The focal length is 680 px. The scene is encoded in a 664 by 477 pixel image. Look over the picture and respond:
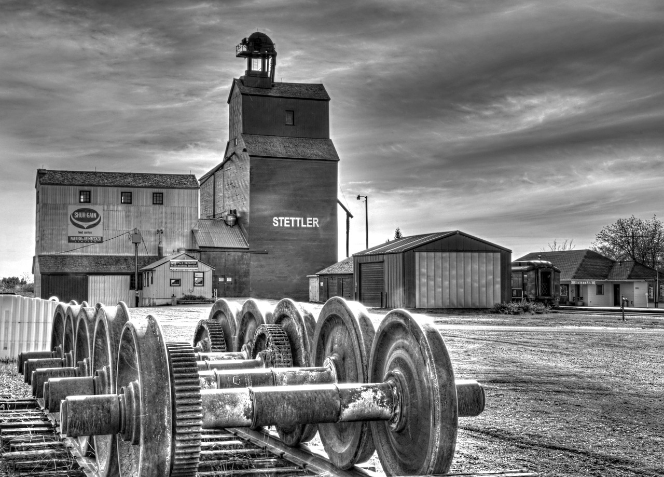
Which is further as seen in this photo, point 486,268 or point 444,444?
point 486,268

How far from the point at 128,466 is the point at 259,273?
135 feet

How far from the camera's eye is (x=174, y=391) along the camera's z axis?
11.2ft

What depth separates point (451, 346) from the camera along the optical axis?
48.8 ft

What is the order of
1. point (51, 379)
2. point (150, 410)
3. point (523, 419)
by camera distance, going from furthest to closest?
point (523, 419) → point (51, 379) → point (150, 410)

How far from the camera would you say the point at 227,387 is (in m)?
4.80

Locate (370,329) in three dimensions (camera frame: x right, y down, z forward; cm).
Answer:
(25, 60, 449)

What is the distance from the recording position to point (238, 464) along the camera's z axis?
16.1 feet

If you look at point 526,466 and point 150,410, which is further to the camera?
point 526,466

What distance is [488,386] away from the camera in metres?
9.40

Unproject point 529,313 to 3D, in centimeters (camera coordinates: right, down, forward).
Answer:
(925, 349, 3164)

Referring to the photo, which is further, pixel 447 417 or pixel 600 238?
pixel 600 238

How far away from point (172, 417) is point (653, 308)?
50122 millimetres

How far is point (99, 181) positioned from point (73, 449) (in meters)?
39.9

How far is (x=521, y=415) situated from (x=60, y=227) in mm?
39490

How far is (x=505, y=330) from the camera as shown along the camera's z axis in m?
20.3

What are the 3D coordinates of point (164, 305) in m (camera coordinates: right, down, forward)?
(-9.46, 3.81, 38.25)

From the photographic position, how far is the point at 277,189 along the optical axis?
46.0 m

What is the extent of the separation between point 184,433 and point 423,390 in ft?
4.14

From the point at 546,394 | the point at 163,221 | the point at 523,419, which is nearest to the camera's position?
the point at 523,419

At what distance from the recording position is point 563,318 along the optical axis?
2820 cm

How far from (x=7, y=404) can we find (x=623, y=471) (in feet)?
20.3

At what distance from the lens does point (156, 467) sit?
329cm
